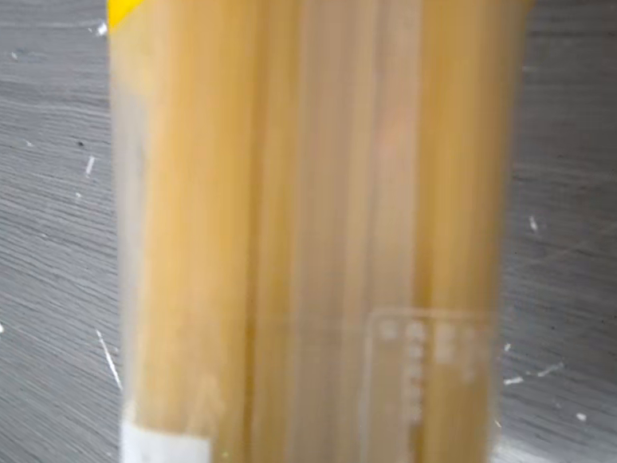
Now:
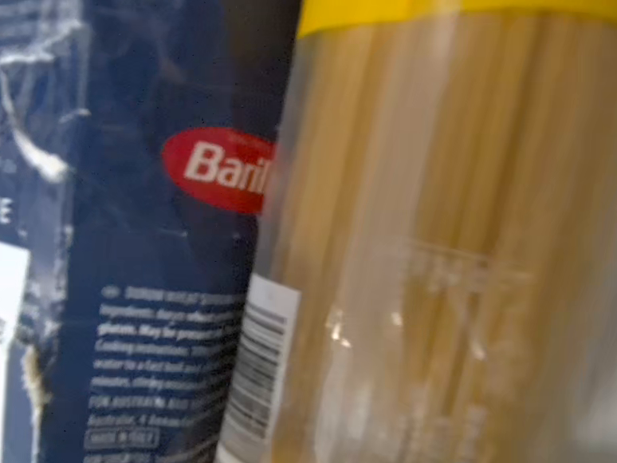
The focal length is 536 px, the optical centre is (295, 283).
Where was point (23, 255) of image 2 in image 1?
out of view
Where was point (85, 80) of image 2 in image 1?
out of view
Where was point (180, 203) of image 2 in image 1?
out of view
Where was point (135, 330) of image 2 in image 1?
out of view
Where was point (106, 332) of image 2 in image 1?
out of view
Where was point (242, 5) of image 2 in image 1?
out of view
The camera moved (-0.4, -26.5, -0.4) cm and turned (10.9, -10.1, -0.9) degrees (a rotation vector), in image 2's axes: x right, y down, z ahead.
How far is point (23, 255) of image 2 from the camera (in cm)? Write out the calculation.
In image 1: out of view, so can't triangulate
Estimated depth ≈ 10.0 cm
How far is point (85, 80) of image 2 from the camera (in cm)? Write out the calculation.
In image 1: out of view, so can't triangulate
Estimated depth ≈ 9.3 cm
